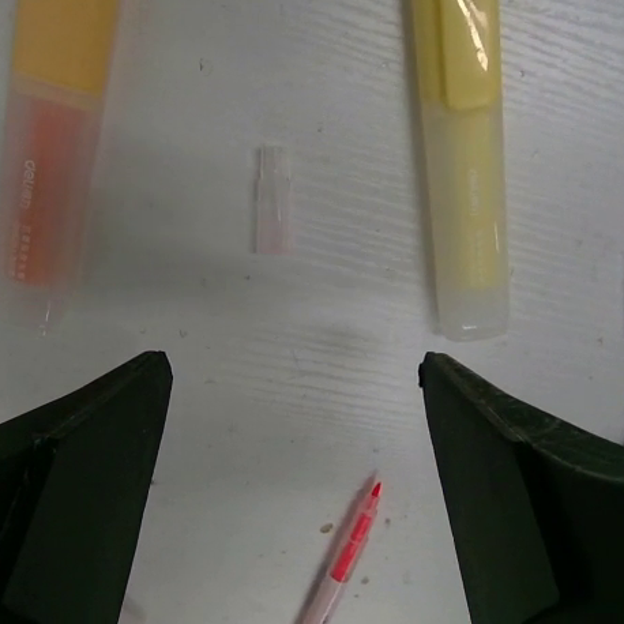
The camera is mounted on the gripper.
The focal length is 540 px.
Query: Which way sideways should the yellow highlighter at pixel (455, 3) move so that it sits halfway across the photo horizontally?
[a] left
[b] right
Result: [a]
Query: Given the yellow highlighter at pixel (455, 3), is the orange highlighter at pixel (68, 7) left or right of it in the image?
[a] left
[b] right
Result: [a]
